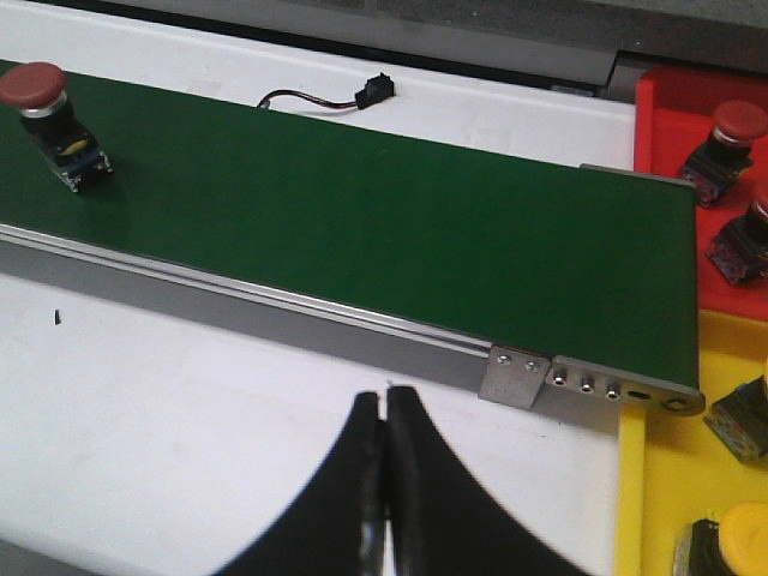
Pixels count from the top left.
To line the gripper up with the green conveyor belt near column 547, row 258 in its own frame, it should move 9.8cm to the right and 4.8cm down.
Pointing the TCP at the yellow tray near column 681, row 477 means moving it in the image down.
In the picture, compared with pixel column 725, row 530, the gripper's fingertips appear higher.
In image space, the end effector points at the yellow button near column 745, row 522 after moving down.
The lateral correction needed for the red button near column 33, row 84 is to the left.
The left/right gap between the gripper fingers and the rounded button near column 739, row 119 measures 24.8cm to the right.
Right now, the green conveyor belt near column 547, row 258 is 27.0cm from the gripper tips.
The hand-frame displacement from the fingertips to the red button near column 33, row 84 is 20.6cm to the left, 5.3cm up and 26.3cm forward.
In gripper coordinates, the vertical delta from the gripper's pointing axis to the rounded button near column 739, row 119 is 2.6cm up.
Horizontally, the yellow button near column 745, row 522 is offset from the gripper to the right.
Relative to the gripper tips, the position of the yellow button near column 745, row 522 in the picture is lower.
